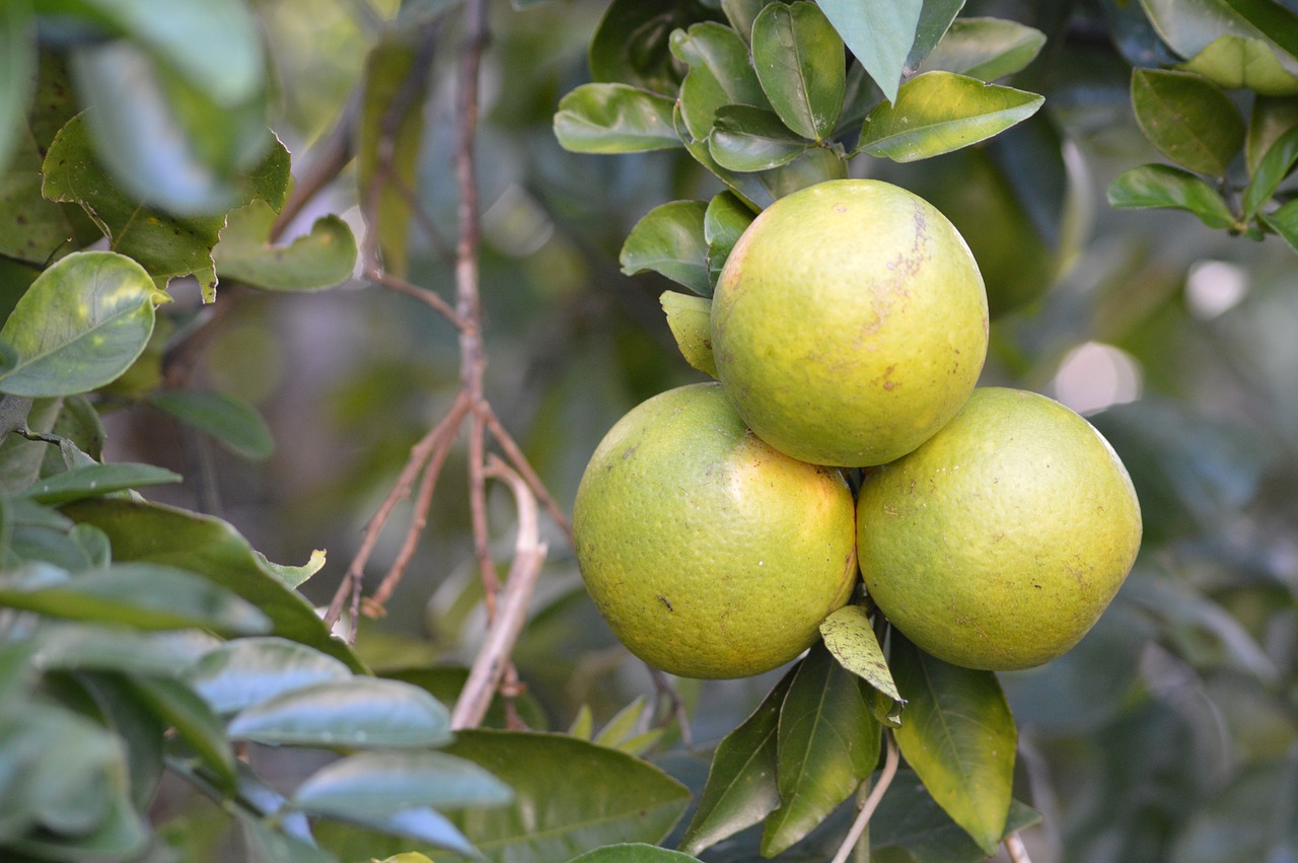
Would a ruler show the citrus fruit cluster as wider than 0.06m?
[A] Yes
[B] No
A
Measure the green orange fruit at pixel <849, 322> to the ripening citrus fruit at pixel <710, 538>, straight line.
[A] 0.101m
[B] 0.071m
B
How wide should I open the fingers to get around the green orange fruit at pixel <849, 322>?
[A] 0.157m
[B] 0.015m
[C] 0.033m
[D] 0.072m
D
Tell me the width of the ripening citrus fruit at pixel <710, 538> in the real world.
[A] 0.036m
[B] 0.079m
B
